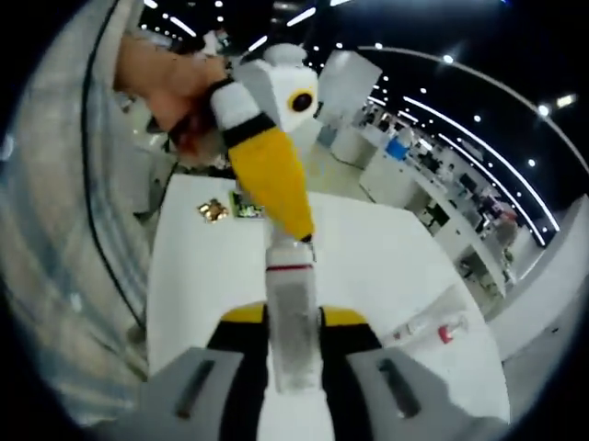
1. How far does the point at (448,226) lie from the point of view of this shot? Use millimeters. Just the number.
1677
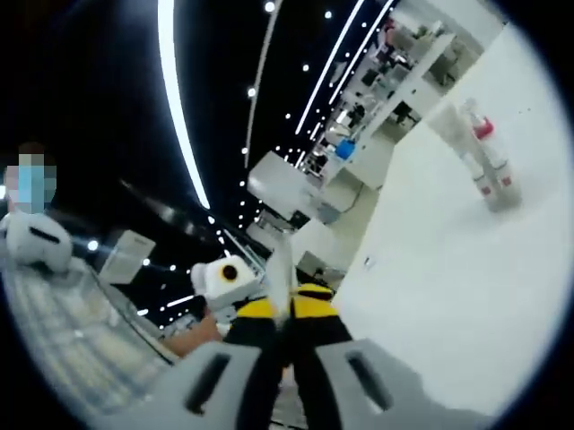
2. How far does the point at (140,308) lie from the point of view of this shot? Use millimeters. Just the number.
3156
